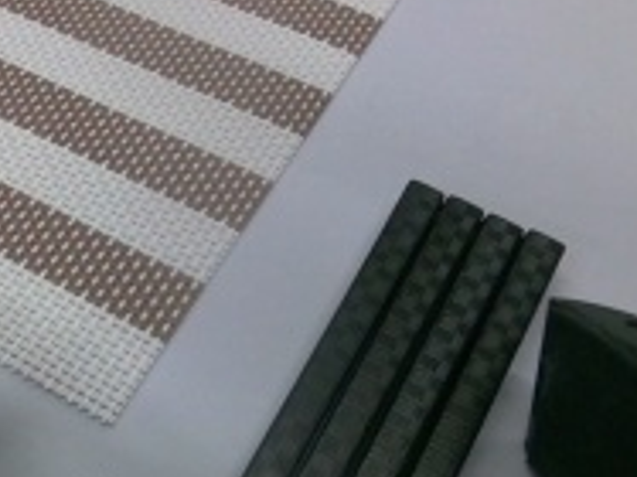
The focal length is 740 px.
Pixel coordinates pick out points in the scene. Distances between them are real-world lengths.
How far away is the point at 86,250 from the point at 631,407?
0.077m

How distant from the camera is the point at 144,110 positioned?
0.425 feet

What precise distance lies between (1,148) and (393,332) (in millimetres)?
71

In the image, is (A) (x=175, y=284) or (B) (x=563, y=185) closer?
(A) (x=175, y=284)

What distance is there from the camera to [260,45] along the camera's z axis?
142 millimetres

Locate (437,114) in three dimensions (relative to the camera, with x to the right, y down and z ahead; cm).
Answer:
(2.0, -2.2, 13.9)

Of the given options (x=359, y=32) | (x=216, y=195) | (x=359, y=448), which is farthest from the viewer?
(x=359, y=32)

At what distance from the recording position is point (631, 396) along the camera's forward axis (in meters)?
0.077

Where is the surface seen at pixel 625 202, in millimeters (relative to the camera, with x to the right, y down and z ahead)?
(50, -6, 134)

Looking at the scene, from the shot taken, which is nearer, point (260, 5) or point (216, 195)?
point (216, 195)

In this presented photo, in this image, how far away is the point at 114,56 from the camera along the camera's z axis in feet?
0.445

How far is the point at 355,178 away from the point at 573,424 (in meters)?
0.057

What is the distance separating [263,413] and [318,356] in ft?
0.037

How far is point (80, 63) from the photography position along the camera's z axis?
0.438 ft

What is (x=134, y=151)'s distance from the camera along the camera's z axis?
0.124 metres

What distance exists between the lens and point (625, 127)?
0.143m

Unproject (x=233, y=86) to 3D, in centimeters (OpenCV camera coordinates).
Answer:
(-1.6, -2.7, 13.5)

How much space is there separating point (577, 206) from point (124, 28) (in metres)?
0.086

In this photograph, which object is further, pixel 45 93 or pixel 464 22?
pixel 464 22

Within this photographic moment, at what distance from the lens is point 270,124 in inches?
5.18

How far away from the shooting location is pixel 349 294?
0.110 meters

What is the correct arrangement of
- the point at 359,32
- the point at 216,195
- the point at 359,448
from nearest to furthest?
the point at 359,448 < the point at 216,195 < the point at 359,32

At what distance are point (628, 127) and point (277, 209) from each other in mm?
66
